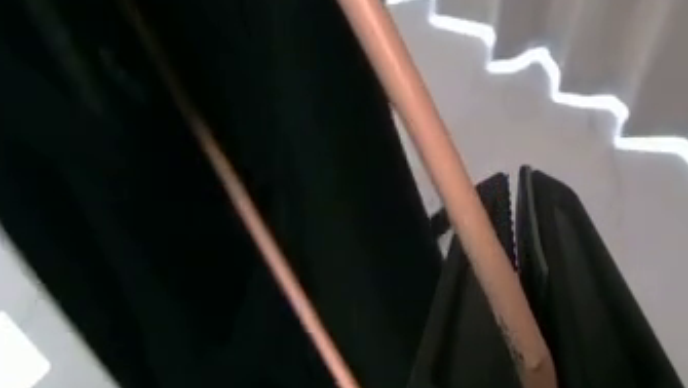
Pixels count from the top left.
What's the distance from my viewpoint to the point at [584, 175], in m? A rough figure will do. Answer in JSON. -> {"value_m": 1.43}
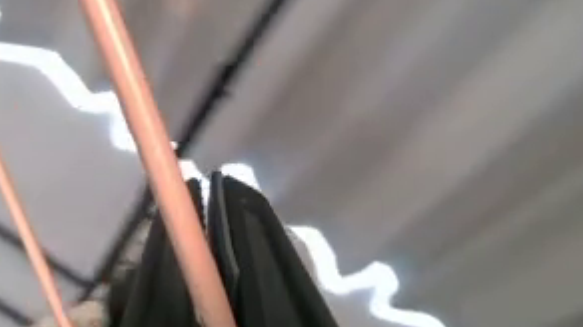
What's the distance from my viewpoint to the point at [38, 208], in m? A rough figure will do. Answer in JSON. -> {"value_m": 1.36}
